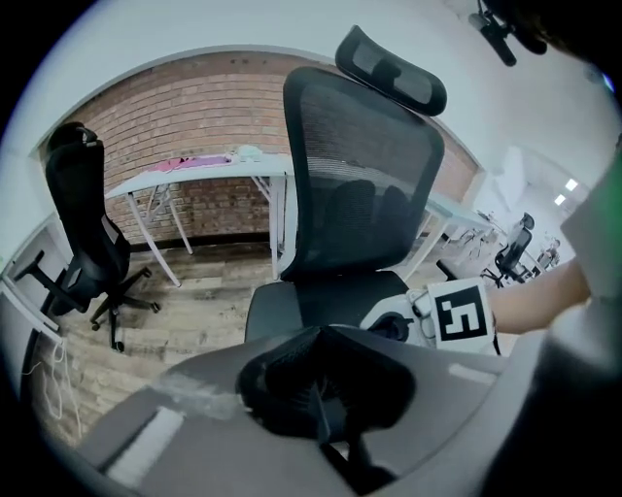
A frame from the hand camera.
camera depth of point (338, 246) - 39.8 centimeters.
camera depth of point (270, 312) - 20.0 centimeters.
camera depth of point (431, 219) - 180.0 centimeters.
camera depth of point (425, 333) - 14.6 centimeters.
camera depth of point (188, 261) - 95.5 centimeters.
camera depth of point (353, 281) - 51.9 centimeters.
